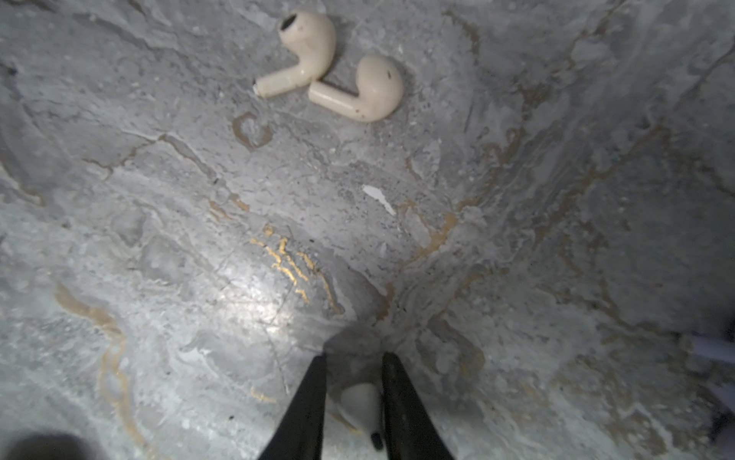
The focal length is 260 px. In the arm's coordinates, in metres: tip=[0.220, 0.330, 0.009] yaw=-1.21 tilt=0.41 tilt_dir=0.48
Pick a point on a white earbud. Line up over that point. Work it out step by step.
White earbud: pixel (360, 404)
Going straight down, the gripper lands at: (351, 364)
Gap right in the picture ≈ 0.004 m
Gap up in the picture ≈ -0.010 m
Picture right, in the arm's axes = (cos(yaw), sin(yaw)) = (cos(-1.21), sin(-1.21)) = (0.353, -0.936)
Picture up, in the arm's axes = (-sin(yaw), cos(yaw)) = (0.936, 0.353)
Move = gap right * picture right + gap up * picture up = 0.004 * (0.353, -0.936) + (-0.010) * (0.936, 0.353) = (-0.008, -0.007) m
Target = tip + move = (0.220, 0.330) + (-0.008, -0.007) = (0.212, 0.323) m
Length of the move = sqrt((-0.008)^2 + (-0.007)^2) = 0.011 m
Lined up already (within 0.02 m)? 0.011 < 0.02, so yes
